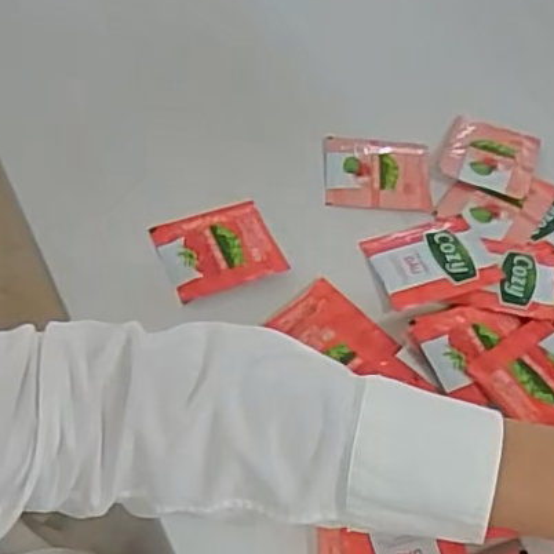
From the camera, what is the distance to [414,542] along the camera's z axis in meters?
0.407

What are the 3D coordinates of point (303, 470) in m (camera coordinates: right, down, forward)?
(0.011, 0.082, 0.325)

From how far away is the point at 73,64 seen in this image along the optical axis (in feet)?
5.286

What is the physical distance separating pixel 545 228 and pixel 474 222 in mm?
48

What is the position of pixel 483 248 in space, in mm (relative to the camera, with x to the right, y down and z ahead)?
(140, -18, 545)

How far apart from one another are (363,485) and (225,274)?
219mm

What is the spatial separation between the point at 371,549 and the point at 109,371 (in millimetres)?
172

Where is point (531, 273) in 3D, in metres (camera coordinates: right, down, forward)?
(0.166, -0.001, 0.525)

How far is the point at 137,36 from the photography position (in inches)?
58.17

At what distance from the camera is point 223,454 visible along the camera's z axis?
326 millimetres

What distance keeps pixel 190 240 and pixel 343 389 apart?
8.52 inches

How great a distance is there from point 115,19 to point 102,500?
50.50 inches

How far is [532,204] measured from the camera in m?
0.564

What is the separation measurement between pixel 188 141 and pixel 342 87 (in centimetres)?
36.3

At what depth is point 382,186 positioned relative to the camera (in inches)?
22.62

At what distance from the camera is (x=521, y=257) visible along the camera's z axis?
1.743ft

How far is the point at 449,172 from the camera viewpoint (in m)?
0.576

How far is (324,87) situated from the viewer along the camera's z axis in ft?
4.787
